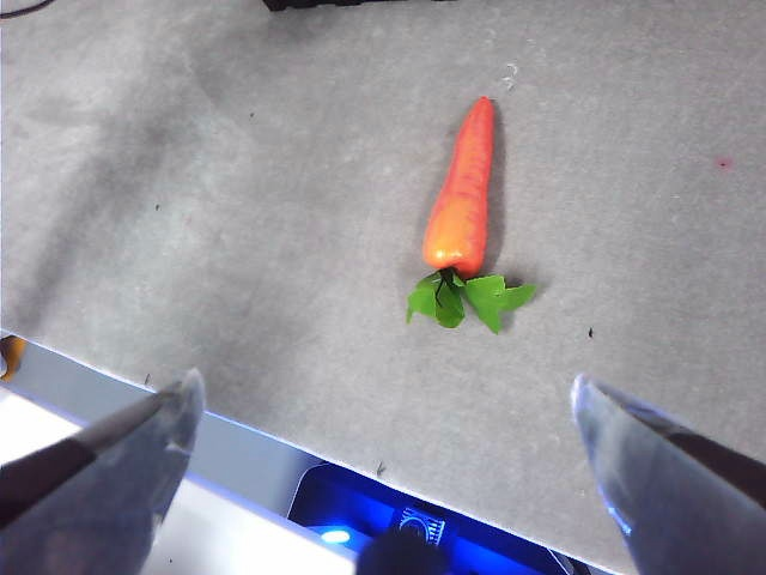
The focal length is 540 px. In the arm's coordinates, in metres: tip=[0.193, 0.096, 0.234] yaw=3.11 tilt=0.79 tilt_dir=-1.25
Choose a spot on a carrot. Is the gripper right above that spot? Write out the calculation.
Carrot: pixel (461, 198)
Where the gripper would land: (507, 452)
Gap right in the picture ~ -0.015 m
Gap up in the picture ~ 0.159 m
Picture right, in the arm's axes = (cos(yaw), sin(yaw)) = (cos(3.11), sin(3.11)) = (-1.000, 0.032)
Picture up, in the arm's axes = (-sin(yaw), cos(yaw)) = (-0.032, -1.000)
Move = gap right * picture right + gap up * picture up = -0.015 * (-1.000, 0.032) + 0.159 * (-0.032, -1.000) = (0.010, -0.159) m
Goal = tip + move = (0.193, 0.096) + (0.010, -0.159) = (0.203, -0.063) m
Length of the move = sqrt(0.010**2 + (-0.159)**2) = 0.159 m
Lined up (within 0.02 m)? 0.159 >= 0.02, so no
